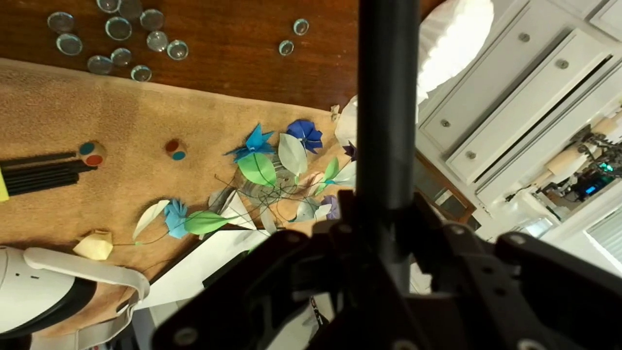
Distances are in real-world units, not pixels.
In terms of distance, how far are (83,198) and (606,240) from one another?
199.3 cm

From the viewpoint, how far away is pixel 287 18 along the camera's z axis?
0.405 metres

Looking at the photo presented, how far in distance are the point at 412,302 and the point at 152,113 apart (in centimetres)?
37.8

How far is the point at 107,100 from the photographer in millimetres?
356

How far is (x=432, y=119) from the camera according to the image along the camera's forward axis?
1.627 metres

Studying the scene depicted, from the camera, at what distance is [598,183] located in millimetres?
1663

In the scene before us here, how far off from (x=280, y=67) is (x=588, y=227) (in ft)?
5.862

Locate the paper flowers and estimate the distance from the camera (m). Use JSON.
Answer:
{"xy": [304, 134], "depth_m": 0.545}

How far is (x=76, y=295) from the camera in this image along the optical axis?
0.441m

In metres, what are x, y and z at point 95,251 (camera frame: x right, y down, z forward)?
(-0.284, 0.097, 0.464)

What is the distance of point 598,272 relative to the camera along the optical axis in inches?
4.04

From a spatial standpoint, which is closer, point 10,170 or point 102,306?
point 10,170

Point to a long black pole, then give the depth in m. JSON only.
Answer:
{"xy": [389, 107], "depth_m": 0.130}

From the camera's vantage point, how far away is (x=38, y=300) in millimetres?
405

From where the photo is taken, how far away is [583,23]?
1.251m

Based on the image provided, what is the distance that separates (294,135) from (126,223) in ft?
0.889

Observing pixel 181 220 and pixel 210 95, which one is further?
pixel 181 220

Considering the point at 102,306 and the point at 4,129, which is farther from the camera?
the point at 102,306

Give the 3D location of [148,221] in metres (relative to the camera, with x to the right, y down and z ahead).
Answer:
(-0.230, 0.063, 0.496)
